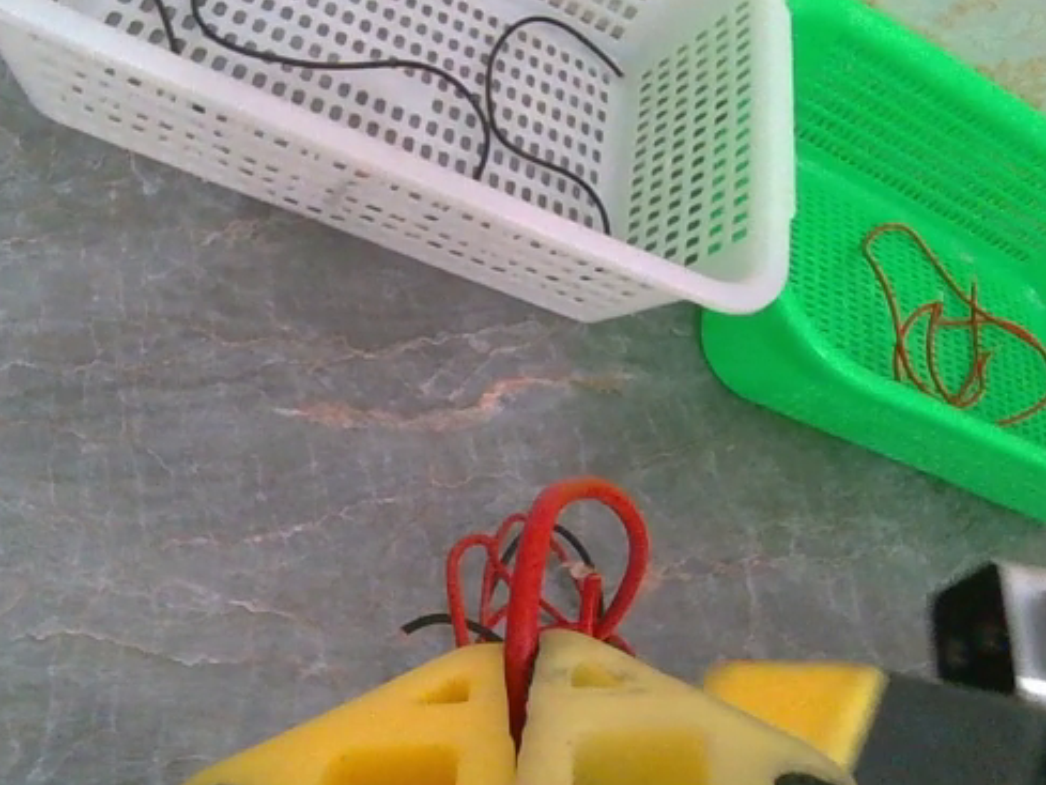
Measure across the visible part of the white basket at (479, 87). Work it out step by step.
Physical size: about 33.5 cm
Opposite edges: (24, 87), (790, 87)
Size in pixels = 790 - 24 = 766 px
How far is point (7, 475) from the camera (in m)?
0.295
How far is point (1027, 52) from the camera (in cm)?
51.6
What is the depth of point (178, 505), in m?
0.317
